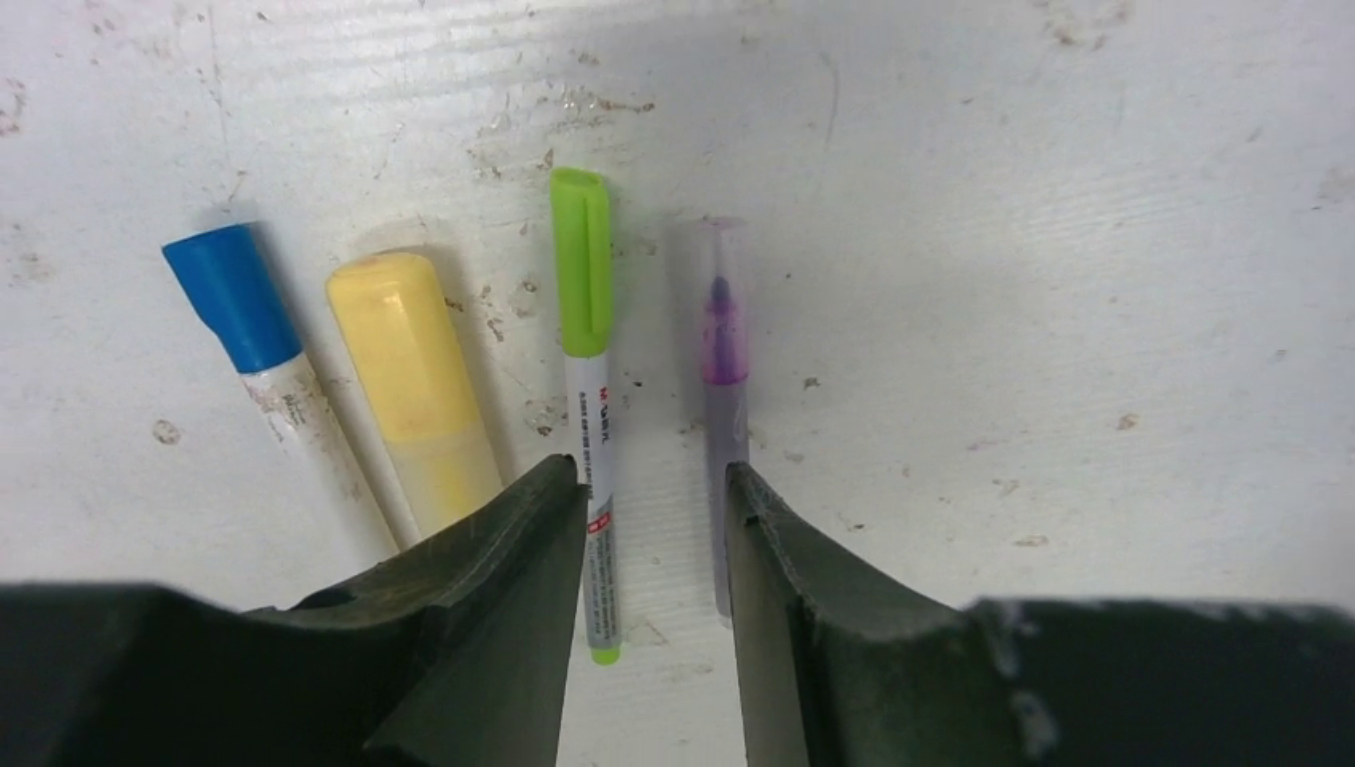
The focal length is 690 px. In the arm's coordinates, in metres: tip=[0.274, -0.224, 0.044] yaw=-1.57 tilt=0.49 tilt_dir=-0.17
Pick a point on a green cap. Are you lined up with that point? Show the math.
Green cap: pixel (580, 214)
Spot straight below the gripper: (643, 404)
Gap right in the image: about -0.014 m
Gap up in the image: about 0.051 m
Image right, in the arm's axes = (cos(yaw), sin(yaw)) = (cos(-1.57), sin(-1.57)) = (0.001, -1.000)
Image up, in the arm's axes = (-sin(yaw), cos(yaw)) = (1.000, 0.001)
Move = gap right * image right + gap up * image up = -0.014 * (0.001, -1.000) + 0.051 * (1.000, 0.001) = (0.051, 0.014) m
Target = tip + move = (0.274, -0.224) + (0.051, 0.014) = (0.325, -0.210) m
Distance to move = sqrt(0.051^2 + 0.014^2) = 0.053 m
Lined up (within 0.02 m)? 0.053 >= 0.02, so no
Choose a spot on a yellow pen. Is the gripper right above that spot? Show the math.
Yellow pen: pixel (382, 288)
Spot straight below the gripper: (643, 404)
Gap right in the image: about -0.056 m
Gap up in the image: about 0.037 m
Image right, in the arm's axes = (cos(yaw), sin(yaw)) = (cos(-1.57), sin(-1.57)) = (0.001, -1.000)
Image up, in the arm's axes = (-sin(yaw), cos(yaw)) = (1.000, 0.001)
Move = gap right * image right + gap up * image up = -0.056 * (0.001, -1.000) + 0.037 * (1.000, 0.001) = (0.037, 0.056) m
Target = tip + move = (0.274, -0.224) + (0.037, 0.056) = (0.311, -0.168) m
Distance to move = sqrt(0.037^2 + 0.056^2) = 0.067 m
Lined up (within 0.02 m)? 0.067 >= 0.02, so no
